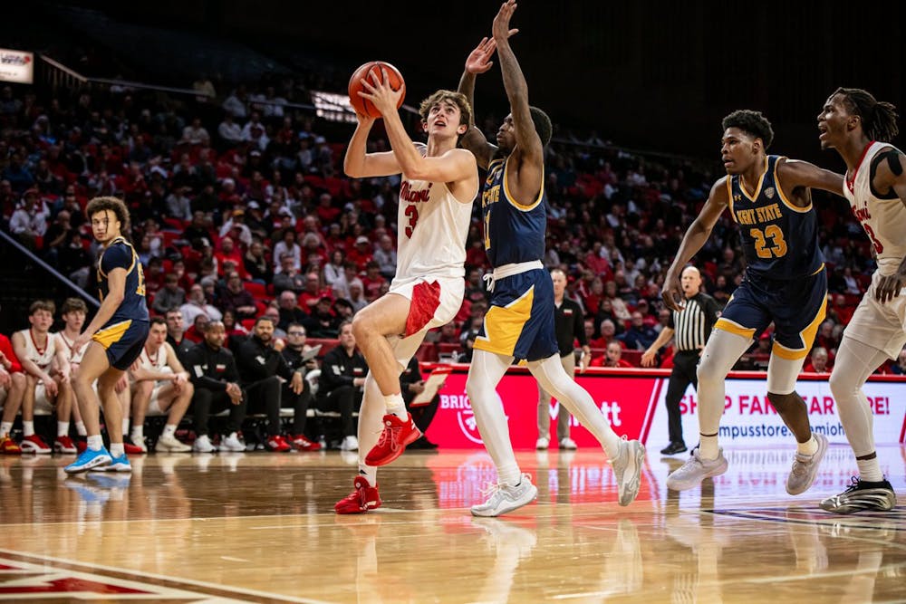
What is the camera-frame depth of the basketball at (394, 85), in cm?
514.1
